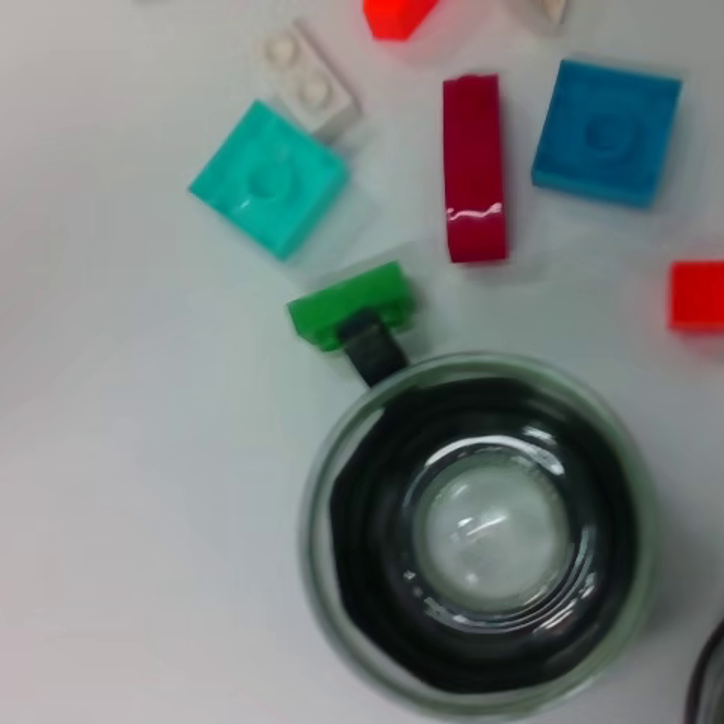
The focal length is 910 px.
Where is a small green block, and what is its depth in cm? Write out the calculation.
Pixel: (382, 290)
Edge pixels: (297, 333), (409, 289)
Span in the image = sqrt((409 - 297)^2 + (333 - 289)^2) = 120 px
Actual span ≈ 3.1 cm
Depth = focal length * actual span / span in the image = 910 * 3.1 / 120 = 23.5 cm
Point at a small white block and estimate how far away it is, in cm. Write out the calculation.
Pixel: (308, 86)
Edge pixels: (271, 36), (341, 132)
Span in the image = sqrt((341 - 271)^2 + (132 - 36)^2) = 119 px
Actual span ≈ 3.5 cm
Depth = focal length * actual span / span in the image = 910 * 3.5 / 119 = 26.8 cm
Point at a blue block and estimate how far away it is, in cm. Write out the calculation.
Pixel: (604, 147)
Edge pixels: (591, 196), (619, 69)
Span in the image = sqrt((619 - 591)^2 + (196 - 69)^2) = 130 px
Actual span ≈ 3.4 cm
Depth = focal length * actual span / span in the image = 910 * 3.4 / 130 = 23.8 cm
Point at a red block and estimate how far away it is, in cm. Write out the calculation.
Pixel: (472, 97)
Edge pixels: (469, 75), (478, 261)
Span in the image = sqrt((478 - 469)^2 + (261 - 75)^2) = 186 px
Actual span ≈ 5.1 cm
Depth = focal length * actual span / span in the image = 910 * 5.1 / 186 = 25.0 cm
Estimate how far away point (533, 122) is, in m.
0.251
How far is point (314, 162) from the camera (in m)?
0.249
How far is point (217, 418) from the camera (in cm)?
24.8
